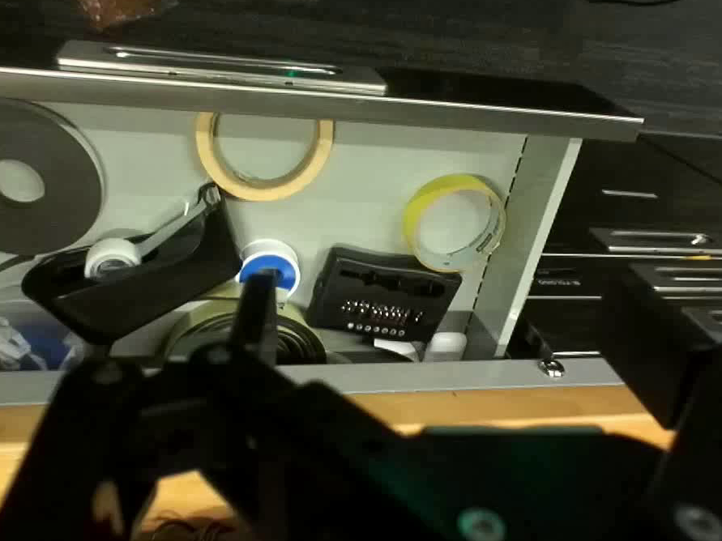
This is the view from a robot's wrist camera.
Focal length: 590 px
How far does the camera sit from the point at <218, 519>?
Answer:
Roughly 515 millimetres.
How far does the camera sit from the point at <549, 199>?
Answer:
Roughly 508 millimetres.
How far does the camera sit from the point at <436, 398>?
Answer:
Roughly 501 millimetres.
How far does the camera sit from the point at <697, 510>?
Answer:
Roughly 71 millimetres.
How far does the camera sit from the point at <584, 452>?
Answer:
Roughly 93 millimetres.
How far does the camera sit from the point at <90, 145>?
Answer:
Roughly 428 millimetres.
